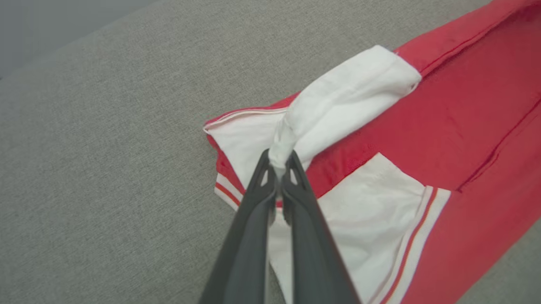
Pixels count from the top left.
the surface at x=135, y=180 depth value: 8 inches
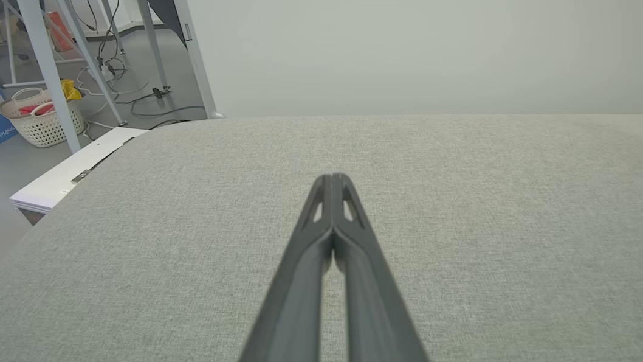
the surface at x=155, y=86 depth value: 64 inches
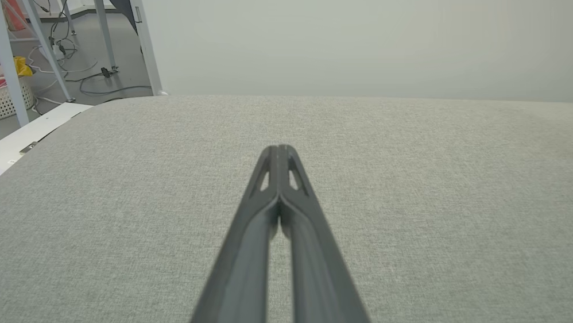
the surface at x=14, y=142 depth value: 26 inches
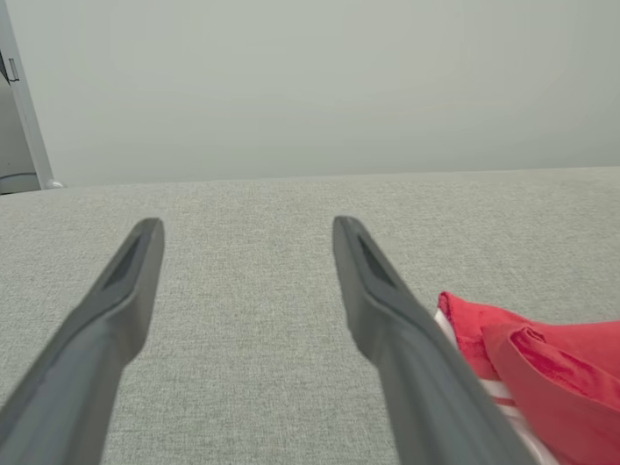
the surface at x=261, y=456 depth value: 9 inches
